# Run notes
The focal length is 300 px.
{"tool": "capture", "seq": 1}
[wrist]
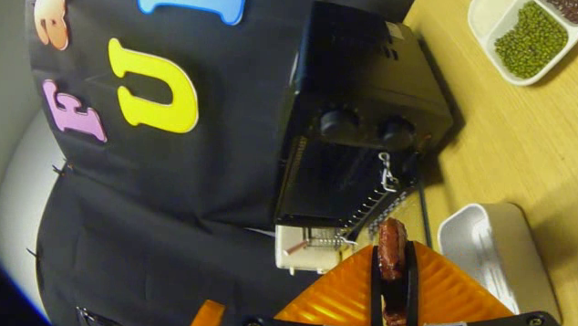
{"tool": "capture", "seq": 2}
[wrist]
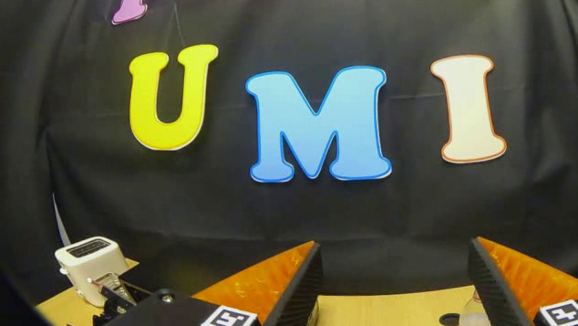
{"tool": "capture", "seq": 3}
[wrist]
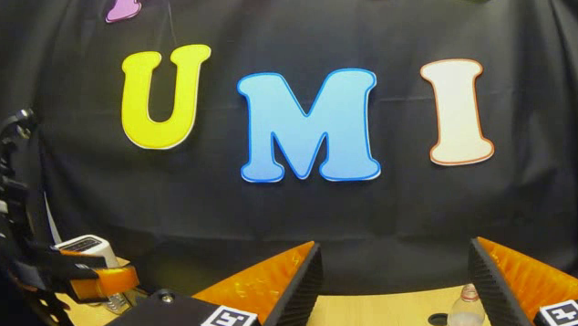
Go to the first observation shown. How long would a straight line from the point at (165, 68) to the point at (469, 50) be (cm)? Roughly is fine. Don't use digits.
Sixty-eight centimetres

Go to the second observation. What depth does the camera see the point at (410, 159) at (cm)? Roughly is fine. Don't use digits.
Sixty-three centimetres

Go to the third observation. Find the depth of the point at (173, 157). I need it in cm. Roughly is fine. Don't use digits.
Seventy-five centimetres

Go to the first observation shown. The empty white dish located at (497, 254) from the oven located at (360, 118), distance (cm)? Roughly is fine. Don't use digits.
Nineteen centimetres

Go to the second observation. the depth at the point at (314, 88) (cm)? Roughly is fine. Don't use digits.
Sixty-seven centimetres

